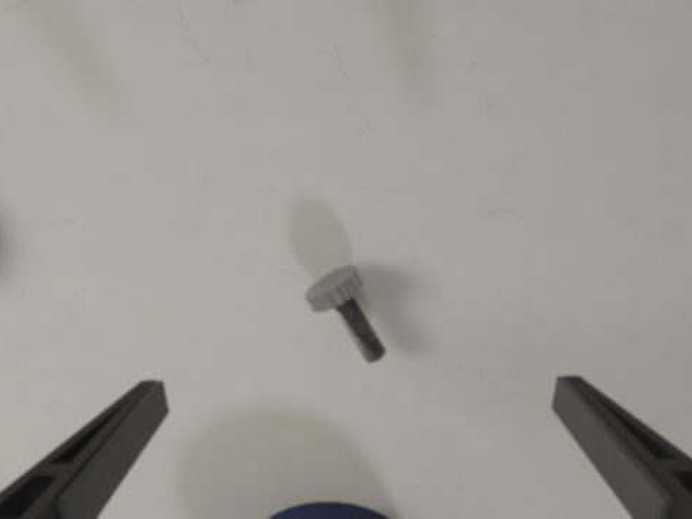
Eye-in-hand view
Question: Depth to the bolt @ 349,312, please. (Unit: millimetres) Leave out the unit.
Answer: 148

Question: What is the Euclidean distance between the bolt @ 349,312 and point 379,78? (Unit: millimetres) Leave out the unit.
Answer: 89

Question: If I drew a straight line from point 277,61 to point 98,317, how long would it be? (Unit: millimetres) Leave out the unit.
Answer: 135

